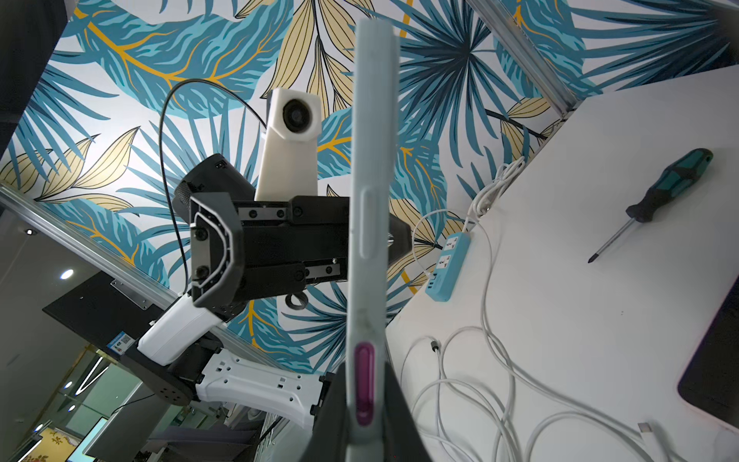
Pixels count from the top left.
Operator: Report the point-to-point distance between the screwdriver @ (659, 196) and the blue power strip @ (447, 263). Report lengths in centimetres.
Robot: It comes to 33.6 centimetres.
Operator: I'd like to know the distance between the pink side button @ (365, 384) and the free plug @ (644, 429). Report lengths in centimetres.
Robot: Estimated: 32.7 centimetres.
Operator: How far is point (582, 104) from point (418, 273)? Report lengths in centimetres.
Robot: Close to 53.3 centimetres.
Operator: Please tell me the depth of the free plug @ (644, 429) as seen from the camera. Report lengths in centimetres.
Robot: About 23.2 centimetres.
